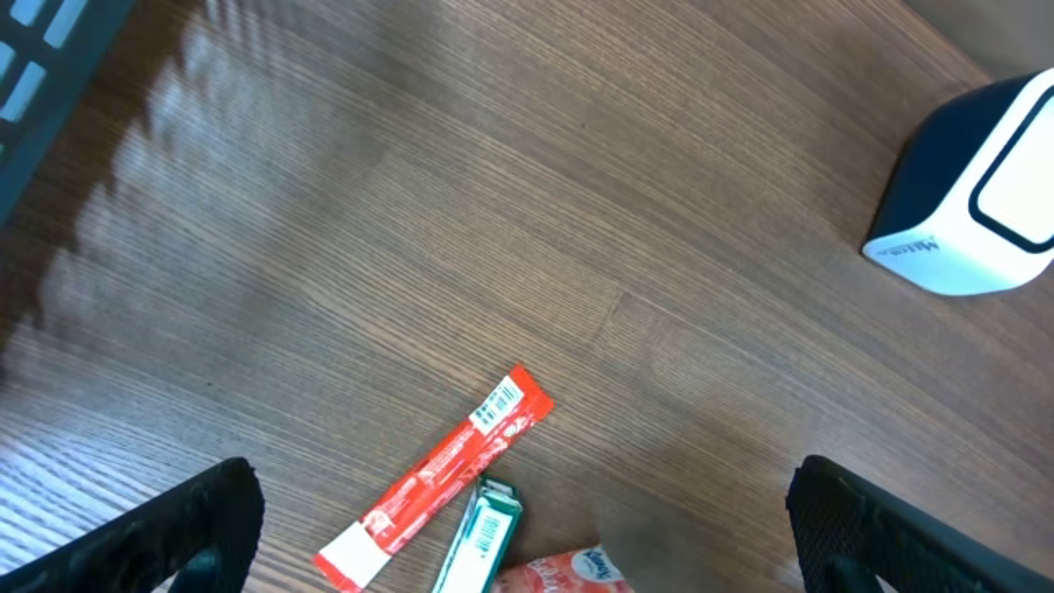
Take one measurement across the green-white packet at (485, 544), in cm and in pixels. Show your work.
Physical size ≈ 2.8 cm
Opposite edges: (457, 532), (505, 553)
Apparent size = sqrt((505 - 457)^2 + (553 - 532)^2) = 52 px
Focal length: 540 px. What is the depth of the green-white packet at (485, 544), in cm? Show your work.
Distance = focal length * physical size / apparent size = 540 * 2.8 / 52 = 29.1 cm
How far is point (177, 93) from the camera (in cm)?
27.9
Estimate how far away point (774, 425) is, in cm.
35.7
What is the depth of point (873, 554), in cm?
7.4
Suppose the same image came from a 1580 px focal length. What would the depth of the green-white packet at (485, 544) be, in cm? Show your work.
Distance = focal length * physical size / apparent size = 1580 * 2.8 / 52 = 85.1 cm
